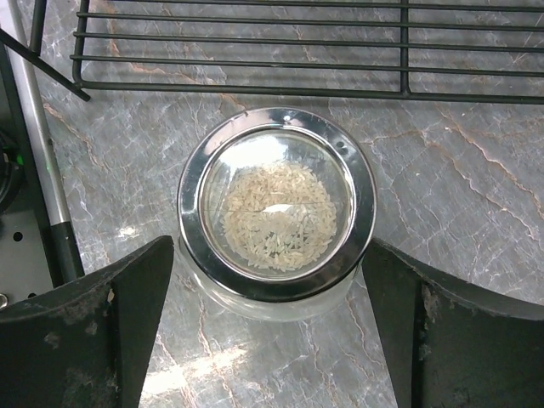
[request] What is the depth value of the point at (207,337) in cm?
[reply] 21
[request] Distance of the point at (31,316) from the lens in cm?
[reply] 7
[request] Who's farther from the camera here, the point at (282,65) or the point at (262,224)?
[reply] point at (282,65)
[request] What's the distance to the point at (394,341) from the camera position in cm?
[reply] 11
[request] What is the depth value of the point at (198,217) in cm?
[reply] 12
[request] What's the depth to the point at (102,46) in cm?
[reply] 23
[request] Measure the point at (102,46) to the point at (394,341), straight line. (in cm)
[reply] 25
